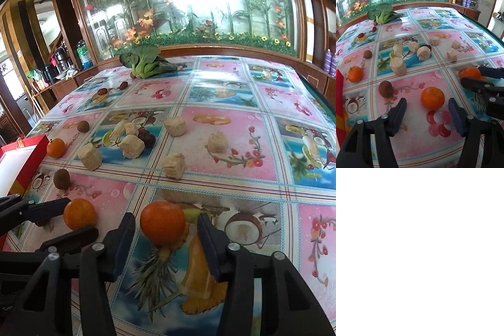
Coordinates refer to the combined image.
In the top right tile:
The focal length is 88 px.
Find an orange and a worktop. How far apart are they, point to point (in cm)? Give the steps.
Orange: pixel (432, 98), depth: about 10.4 cm
Worktop: pixel (413, 138), depth: about 9.6 cm
Gap in the image plane: about 6.0 cm
Depth gap = 10.4 - 9.6 = 0.8 cm
Total distance = sqrt(gap in the image plane^2 + depth gap^2) = sqrt(6.0^2 + 0.8^2) = 6.1 cm
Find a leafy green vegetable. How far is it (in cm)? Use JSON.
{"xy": [381, 14], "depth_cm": 27.1}
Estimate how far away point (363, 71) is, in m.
0.156
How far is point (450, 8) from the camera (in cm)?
45.6
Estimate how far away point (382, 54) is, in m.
0.188
